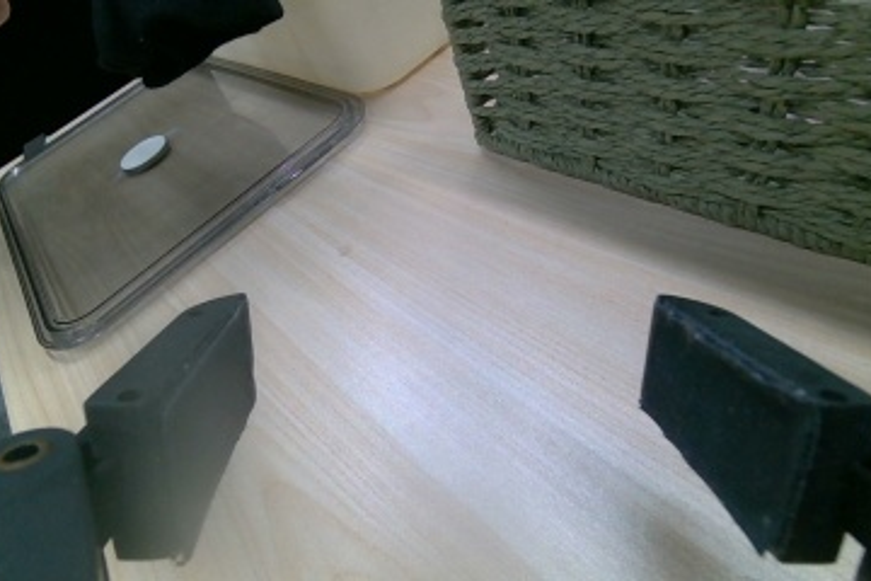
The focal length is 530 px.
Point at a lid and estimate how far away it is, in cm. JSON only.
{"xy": [160, 175], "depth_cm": 33.4}
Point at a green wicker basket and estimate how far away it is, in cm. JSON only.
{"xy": [719, 105], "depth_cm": 14.2}
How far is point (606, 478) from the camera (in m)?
0.130
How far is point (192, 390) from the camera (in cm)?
7.4
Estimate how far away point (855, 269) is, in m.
0.142
